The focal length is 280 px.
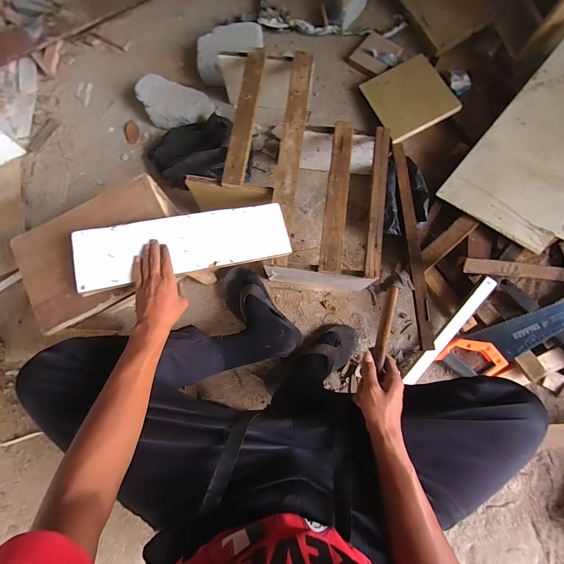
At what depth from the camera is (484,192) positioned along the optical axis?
70.7 cm

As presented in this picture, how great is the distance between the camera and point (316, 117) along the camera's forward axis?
0.86m

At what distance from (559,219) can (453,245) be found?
0.22m

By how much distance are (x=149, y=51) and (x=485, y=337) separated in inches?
51.71

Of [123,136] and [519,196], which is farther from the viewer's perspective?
[123,136]

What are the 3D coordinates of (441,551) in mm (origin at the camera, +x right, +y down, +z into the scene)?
(202, 343, 342)

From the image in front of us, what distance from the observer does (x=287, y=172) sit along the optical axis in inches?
25.42

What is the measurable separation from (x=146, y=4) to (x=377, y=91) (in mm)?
822

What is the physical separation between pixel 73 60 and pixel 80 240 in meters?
0.84

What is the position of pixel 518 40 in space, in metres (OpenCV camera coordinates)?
(0.657, -0.667, 0.797)

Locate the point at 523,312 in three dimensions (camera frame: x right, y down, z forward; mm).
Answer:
(581, 76, 670)

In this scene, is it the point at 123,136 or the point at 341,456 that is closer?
the point at 341,456

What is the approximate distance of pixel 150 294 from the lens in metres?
0.48

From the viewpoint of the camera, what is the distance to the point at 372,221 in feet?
2.04

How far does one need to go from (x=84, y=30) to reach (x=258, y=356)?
1197 millimetres

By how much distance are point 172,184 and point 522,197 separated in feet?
2.90

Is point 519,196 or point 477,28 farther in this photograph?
point 477,28

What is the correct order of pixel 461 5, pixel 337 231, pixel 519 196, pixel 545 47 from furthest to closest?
pixel 461 5 → pixel 545 47 → pixel 519 196 → pixel 337 231

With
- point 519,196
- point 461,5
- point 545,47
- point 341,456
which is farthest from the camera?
point 461,5

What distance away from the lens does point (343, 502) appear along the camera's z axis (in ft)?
1.22

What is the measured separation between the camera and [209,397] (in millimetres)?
740

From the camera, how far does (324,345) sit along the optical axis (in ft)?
2.24

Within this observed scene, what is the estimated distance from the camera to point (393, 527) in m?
0.37
